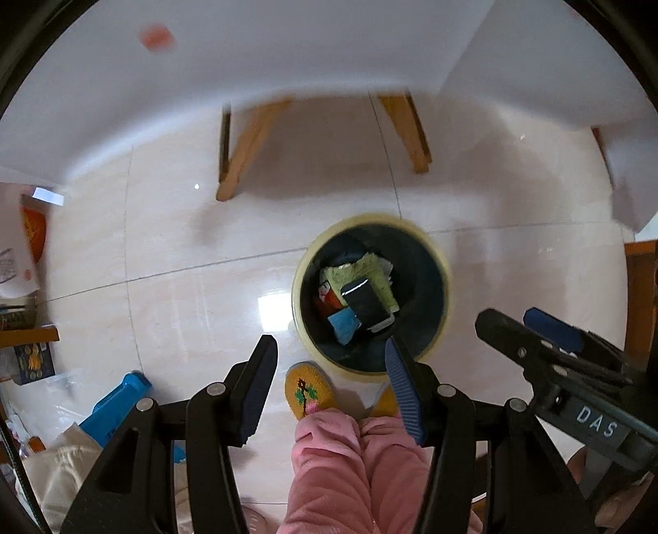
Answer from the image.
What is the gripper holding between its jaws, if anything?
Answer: The gripper isn't holding anything.
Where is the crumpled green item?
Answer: It is inside the round bin on the floor.
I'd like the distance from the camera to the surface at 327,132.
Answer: 49.5 cm
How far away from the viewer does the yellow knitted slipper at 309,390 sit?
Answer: 47.4 cm
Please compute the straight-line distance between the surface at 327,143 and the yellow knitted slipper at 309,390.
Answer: 51.9 cm
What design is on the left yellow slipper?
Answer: A small tree-like design with colourful spots
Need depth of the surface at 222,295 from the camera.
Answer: 48.9 cm
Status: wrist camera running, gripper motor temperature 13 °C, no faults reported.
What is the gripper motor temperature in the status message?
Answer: The gripper motor temperature is 13 °C.
